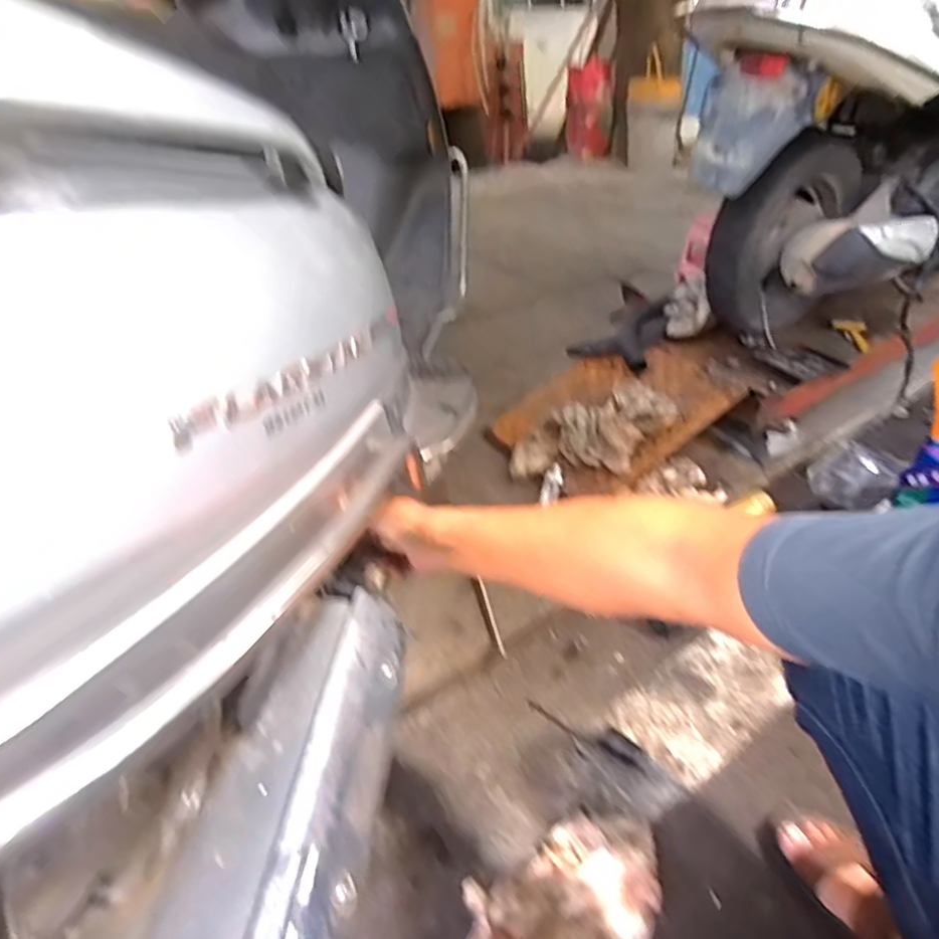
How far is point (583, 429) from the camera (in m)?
1.13
